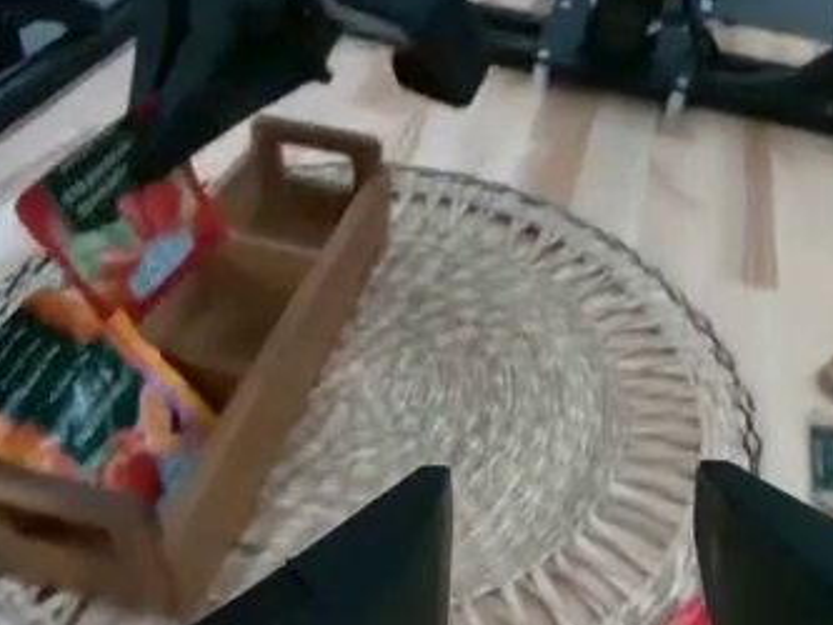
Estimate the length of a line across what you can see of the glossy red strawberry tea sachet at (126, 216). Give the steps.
True size: about 6.3 cm
Opposite edges: (62, 271), (187, 166)
Size in pixels = sqrt((187 - 62)^2 + (271 - 166)^2) = 163 px
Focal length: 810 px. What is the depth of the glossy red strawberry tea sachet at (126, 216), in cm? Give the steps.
Depth = focal length * true size / size in pixels = 810 * 6.3 / 163 = 31.3 cm
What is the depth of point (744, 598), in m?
0.088
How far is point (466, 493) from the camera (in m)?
0.347
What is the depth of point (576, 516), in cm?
34.7
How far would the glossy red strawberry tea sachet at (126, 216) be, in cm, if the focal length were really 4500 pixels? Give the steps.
Depth = focal length * true size / size in pixels = 4500 * 6.3 / 163 = 173.9 cm
